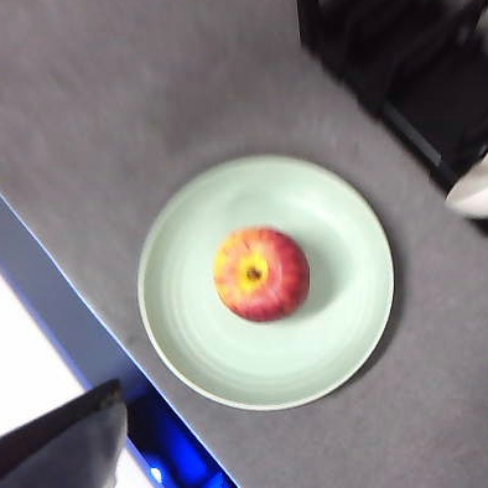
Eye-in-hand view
Question: Width across the green plate near [325, 352], please. Spell it out.
Answer: One hundred ninety-nine millimetres.

Question: Length of the straight line joining the apple near [260, 274] and the green plate near [325, 352]? Spell it out.
Answer: Eighty-seven millimetres.

